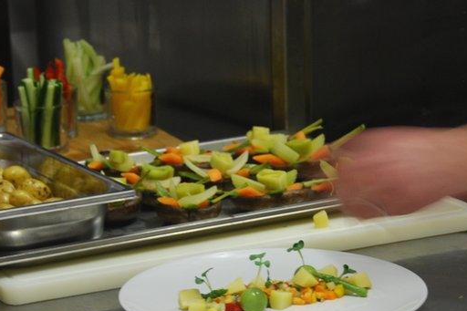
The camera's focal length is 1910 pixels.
What's the camera depth reading for the stainless steel gastronorm pan at (146, 230) in m? Format: JSON

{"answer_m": 2.04}

What's the camera depth reading for the white cutting board at (246, 238) in m? Format: JSON

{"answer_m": 2.08}

What's the camera depth reading for the green bean at (338, 282) in m? Format: JSON

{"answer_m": 1.89}

What's the camera depth reading for the point at (36, 220) in m? Format: JSON

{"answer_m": 1.96}

